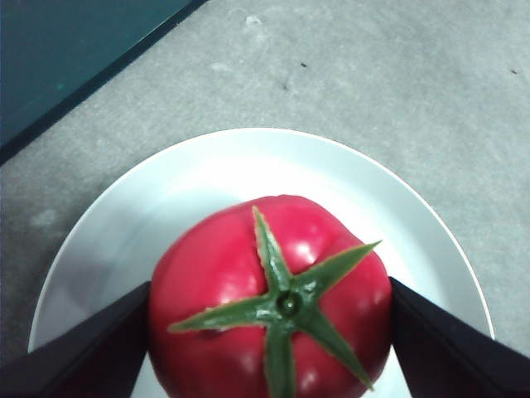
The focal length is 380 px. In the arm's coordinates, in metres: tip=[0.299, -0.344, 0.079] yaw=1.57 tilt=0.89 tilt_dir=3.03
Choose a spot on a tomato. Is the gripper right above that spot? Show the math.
Tomato: at (269, 308)
Where the gripper would land: (274, 289)
Offset right in the picture: about -0.004 m
Offset up in the picture: about -0.012 m
Picture right, in the arm's axes = (cos(yaw), sin(yaw)) = (cos(1.57), sin(1.57)) = (0.001, 1.000)
Picture up, in the arm's axes = (-sin(yaw), cos(yaw)) = (-1.000, 0.001)
Move = offset right * picture right + offset up * picture up = -0.004 * (0.001, 1.000) + (-0.012) * (-1.000, 0.001) = (0.012, -0.004) m
Target = tip + move = (0.299, -0.344) + (0.012, -0.004) = (0.311, -0.348) m
Distance to move = sqrt(0.012^2 + (-0.004)^2) = 0.013 m
Lined up (within 0.02 m)? 0.013 < 0.02, so yes
